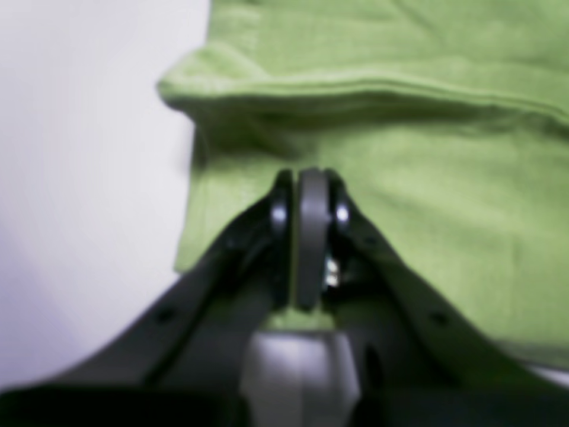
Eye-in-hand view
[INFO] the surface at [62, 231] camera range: 14 cm.
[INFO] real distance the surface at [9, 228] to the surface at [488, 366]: 19 cm.
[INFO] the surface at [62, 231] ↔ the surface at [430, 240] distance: 16 cm.
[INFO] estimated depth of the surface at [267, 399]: 13 cm.
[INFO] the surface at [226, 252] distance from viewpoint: 8 cm.
